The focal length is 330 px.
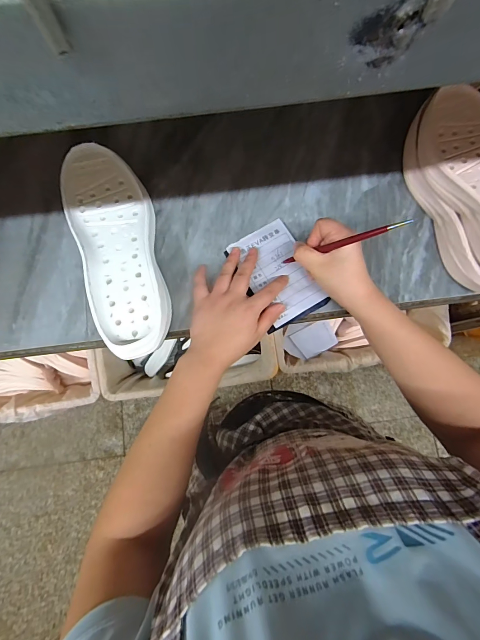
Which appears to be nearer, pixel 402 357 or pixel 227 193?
pixel 402 357

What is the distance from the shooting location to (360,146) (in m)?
0.466

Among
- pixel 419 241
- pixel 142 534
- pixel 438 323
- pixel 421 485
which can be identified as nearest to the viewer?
pixel 421 485

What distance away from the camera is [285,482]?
24.2 centimetres

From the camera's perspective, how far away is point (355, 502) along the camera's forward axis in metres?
0.213

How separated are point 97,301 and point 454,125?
0.493m

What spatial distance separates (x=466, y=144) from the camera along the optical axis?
405mm

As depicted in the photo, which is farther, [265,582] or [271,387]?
[271,387]

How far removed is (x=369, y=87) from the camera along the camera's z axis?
0.253 ft

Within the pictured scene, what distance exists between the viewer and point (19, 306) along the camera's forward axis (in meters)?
0.431

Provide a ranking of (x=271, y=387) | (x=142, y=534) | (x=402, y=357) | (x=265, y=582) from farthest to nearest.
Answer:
(x=271, y=387) → (x=402, y=357) → (x=142, y=534) → (x=265, y=582)

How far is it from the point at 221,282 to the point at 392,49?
344 mm

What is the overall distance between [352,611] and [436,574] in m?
0.049

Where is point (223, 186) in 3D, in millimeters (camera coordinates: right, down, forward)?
(-24, -186, 455)

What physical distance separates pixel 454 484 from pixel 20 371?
102.0cm

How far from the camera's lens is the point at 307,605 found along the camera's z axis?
0.585 feet

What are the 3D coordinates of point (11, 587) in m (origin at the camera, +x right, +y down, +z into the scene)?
(-0.857, 1.000, 1.217)

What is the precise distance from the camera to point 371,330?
1.249ft

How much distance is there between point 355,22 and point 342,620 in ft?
0.799

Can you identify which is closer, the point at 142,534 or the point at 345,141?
the point at 142,534

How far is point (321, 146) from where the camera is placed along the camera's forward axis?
18.17 inches

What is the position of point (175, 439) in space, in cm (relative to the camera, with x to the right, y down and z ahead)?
(-6.7, 12.3, 33.6)

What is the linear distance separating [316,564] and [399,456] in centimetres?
9.7
